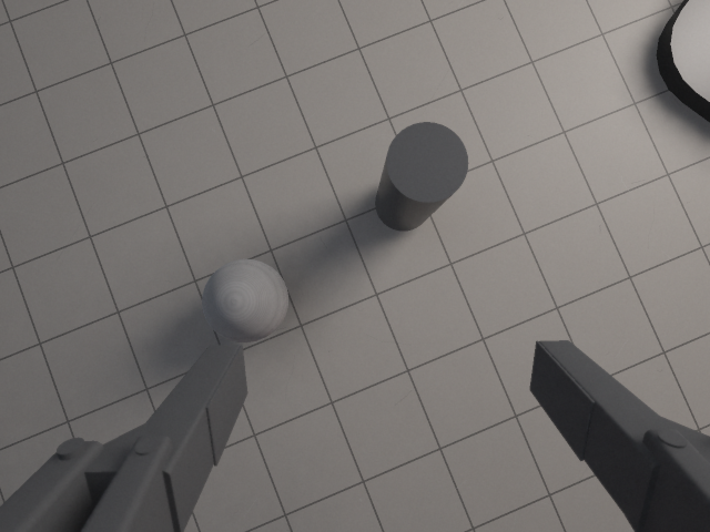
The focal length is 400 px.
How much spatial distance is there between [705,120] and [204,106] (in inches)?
10.87

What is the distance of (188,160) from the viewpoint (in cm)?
21.5

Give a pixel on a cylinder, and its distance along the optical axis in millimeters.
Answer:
[419, 174], 146 millimeters

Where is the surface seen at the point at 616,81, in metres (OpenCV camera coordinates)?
(0.145, -0.103, 0.220)

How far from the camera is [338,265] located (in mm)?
212

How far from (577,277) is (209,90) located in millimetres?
224

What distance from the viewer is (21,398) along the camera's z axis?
206 mm

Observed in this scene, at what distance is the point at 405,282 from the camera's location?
0.695 feet

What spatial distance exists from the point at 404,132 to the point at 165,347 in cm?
16.2

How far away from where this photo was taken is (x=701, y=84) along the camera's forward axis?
8.57 inches

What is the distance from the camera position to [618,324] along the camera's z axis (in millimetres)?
211

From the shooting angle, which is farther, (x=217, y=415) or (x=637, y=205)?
(x=637, y=205)

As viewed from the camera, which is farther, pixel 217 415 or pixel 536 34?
pixel 536 34

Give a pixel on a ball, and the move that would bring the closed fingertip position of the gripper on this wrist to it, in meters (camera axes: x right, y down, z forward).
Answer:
(245, 300), offset (-0.058, -0.017, 0.046)

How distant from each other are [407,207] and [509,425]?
13.1cm

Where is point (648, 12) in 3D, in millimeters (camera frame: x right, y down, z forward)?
(165, -143, 223)

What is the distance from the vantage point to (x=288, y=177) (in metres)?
0.215

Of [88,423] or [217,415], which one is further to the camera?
[88,423]

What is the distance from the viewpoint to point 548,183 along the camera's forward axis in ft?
0.709
